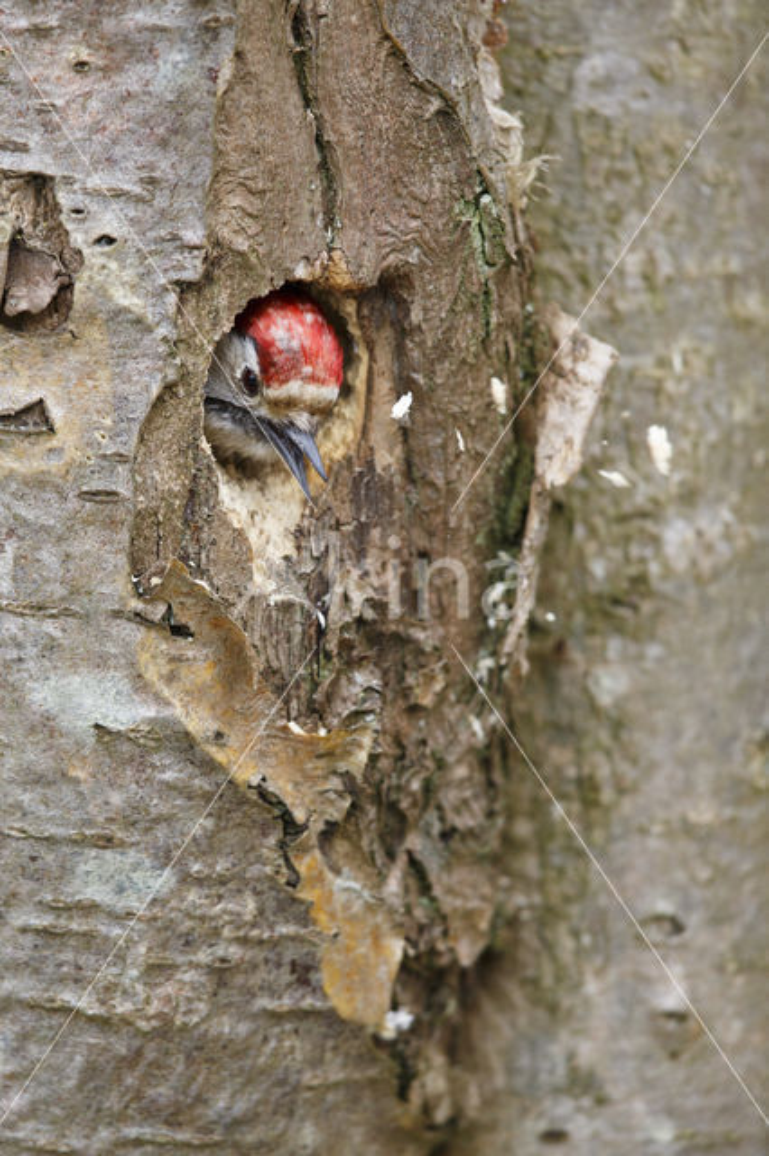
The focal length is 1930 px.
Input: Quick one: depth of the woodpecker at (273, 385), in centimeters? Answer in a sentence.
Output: Looking through the camera, the woodpecker at (273, 385) is about 40.9 cm away.
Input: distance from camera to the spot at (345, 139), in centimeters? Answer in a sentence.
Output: The spot at (345, 139) lies at roughly 32.8 cm from the camera.
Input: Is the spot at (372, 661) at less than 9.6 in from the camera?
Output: No.
